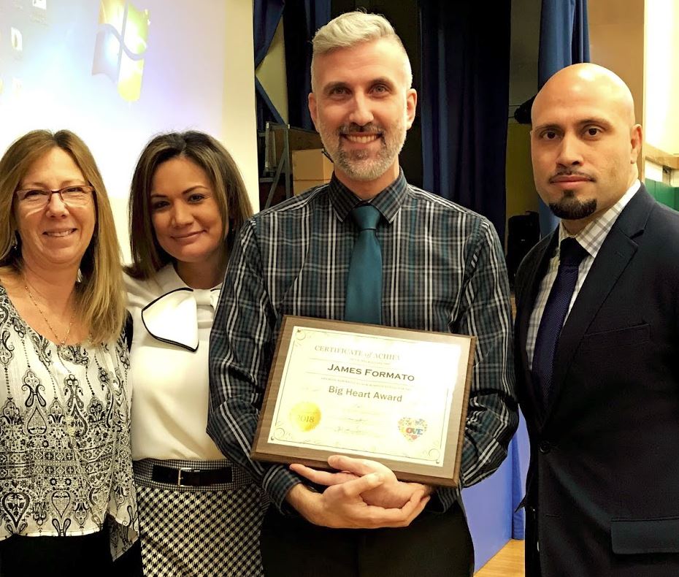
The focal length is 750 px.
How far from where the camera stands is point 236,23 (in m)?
3.98

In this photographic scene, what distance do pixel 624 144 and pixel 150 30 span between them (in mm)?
2387

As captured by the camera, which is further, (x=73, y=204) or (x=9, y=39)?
(x=9, y=39)

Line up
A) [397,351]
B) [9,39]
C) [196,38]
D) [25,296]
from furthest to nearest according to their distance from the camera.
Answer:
[196,38] → [9,39] → [25,296] → [397,351]

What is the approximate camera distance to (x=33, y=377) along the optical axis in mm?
1573

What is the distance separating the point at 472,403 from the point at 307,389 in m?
0.33

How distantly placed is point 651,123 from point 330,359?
3287 mm

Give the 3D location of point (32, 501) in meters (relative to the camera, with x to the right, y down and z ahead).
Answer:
(-0.64, 0.44, 1.56)

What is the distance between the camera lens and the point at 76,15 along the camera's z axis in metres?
2.88

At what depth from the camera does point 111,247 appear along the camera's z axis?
1826 mm

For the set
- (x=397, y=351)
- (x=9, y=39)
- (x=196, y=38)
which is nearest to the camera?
(x=397, y=351)

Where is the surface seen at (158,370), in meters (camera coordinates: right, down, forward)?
(-0.43, 0.19, 1.78)

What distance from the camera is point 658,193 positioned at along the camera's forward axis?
427 cm

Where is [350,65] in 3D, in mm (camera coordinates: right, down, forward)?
(23, -448, 1510)

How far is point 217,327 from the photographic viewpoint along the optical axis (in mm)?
1578

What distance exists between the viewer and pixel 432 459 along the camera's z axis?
53.2 inches

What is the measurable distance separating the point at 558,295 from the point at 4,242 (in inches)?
49.0

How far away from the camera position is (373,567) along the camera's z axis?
1.43m

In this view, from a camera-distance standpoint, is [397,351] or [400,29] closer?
[397,351]

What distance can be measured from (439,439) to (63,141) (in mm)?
1087

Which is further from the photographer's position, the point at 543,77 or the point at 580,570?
the point at 543,77

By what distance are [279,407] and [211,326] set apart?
0.48 meters

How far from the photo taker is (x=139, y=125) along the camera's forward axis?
3.24 meters
